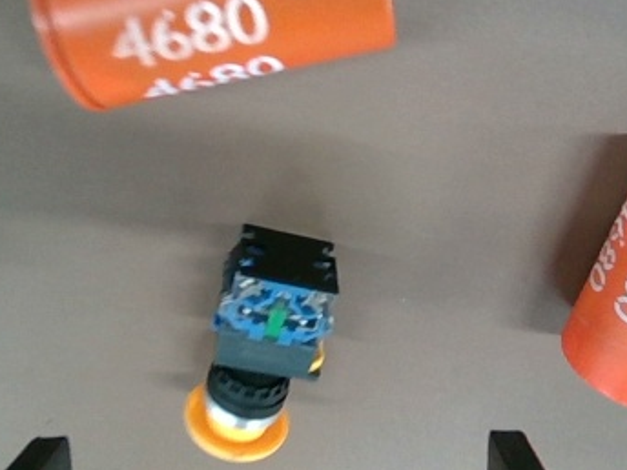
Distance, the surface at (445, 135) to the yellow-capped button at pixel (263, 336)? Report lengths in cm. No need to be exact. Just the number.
9

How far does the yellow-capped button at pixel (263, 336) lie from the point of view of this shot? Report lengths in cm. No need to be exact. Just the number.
23

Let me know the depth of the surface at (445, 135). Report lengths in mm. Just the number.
223

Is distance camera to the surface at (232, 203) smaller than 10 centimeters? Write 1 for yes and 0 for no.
0

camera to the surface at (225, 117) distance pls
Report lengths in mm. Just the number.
217

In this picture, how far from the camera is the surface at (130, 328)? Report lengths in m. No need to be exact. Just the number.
0.27

